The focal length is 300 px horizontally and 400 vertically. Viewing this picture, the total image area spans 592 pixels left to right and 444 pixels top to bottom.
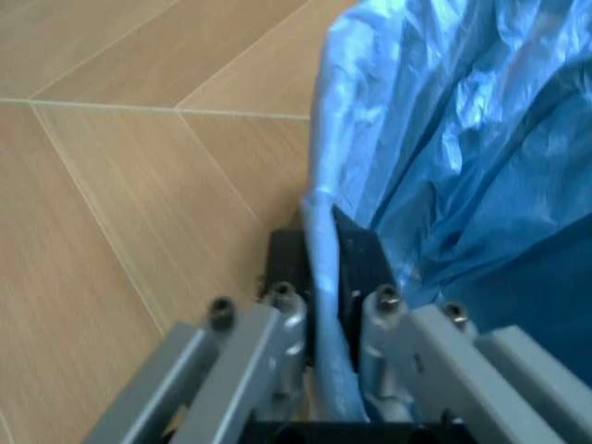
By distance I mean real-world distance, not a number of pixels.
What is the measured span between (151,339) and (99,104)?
241mm

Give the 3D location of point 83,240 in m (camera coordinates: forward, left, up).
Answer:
(0.315, 0.222, -0.013)

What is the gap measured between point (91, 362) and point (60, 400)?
3.2 centimetres

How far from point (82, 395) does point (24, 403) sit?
4.7cm

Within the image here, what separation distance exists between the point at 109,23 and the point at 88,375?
36.1cm

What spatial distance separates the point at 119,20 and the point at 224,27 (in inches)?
5.87

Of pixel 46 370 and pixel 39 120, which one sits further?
pixel 39 120

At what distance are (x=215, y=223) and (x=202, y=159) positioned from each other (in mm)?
69

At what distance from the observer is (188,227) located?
0.330 m

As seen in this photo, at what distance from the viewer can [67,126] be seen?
367 mm

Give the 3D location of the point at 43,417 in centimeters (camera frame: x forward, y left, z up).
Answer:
(26.0, 21.8, -12.7)

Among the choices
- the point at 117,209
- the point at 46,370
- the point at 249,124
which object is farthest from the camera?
the point at 249,124

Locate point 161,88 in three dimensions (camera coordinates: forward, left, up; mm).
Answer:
(393, 174, 134)

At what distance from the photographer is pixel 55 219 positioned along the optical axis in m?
0.323

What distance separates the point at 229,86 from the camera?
0.403 meters

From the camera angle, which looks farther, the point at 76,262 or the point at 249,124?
the point at 249,124

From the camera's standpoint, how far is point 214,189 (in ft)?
1.154

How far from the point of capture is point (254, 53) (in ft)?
1.393

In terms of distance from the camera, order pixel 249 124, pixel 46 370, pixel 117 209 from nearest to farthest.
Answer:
pixel 46 370 → pixel 117 209 → pixel 249 124

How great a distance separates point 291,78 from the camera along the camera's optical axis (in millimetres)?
414

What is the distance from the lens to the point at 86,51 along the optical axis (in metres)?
0.407

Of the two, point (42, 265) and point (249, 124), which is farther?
point (249, 124)

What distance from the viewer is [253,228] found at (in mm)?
334
